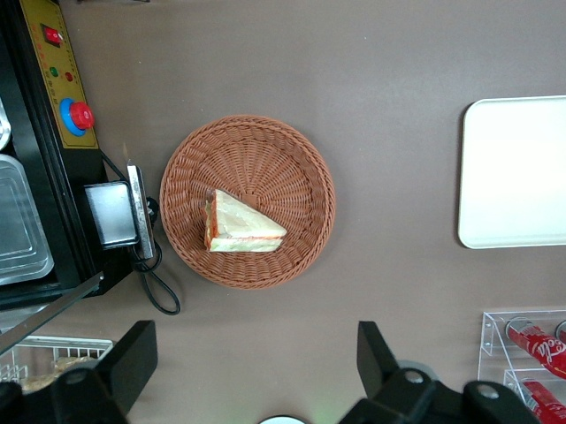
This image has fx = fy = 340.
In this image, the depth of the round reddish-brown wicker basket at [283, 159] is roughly 59.1 centimeters.
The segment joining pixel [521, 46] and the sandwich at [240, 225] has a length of 55.2 centimeters.
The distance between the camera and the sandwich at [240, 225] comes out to 53.3 centimeters.
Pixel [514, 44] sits 56.9 centimeters from the camera.
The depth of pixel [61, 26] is 54.0 centimeters.
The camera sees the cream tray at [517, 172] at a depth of 60.7 centimeters.
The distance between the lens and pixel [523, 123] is 59.1 centimeters.
